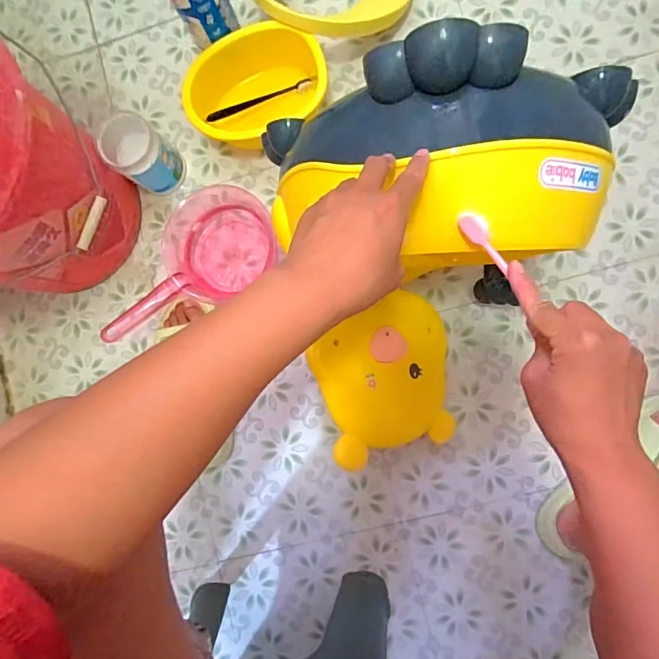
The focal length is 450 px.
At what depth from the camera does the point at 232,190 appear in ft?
2.437

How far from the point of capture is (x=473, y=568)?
0.692m

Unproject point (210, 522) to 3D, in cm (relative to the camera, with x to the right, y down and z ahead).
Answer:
(-19.5, 31.4, 73.2)

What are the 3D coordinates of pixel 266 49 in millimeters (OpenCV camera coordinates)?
(-95, -422, 677)

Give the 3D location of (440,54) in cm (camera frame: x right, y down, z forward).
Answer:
(8.1, -20.1, 32.9)

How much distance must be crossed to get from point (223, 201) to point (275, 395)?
0.330 m

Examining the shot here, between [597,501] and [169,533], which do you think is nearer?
[597,501]

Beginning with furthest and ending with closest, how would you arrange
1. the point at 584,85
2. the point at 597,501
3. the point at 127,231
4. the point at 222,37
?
the point at 127,231 → the point at 222,37 → the point at 584,85 → the point at 597,501

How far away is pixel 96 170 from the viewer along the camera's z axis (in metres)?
0.623

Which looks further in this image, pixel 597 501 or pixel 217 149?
pixel 217 149

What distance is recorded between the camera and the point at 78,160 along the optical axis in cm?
58.2

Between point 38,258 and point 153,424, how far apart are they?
49.4 centimetres

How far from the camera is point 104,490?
0.203 meters

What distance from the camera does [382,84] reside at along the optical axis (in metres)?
0.364

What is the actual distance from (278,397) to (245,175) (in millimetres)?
373

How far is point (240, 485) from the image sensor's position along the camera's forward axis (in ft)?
2.397

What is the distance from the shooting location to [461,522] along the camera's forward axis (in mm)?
696

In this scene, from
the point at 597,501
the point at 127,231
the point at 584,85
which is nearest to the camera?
the point at 597,501

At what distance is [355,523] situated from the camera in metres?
0.709

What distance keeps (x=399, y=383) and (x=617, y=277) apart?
1.254ft

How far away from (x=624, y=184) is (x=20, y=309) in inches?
39.49

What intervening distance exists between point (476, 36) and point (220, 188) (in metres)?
0.509

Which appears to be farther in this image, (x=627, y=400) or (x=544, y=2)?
(x=544, y=2)
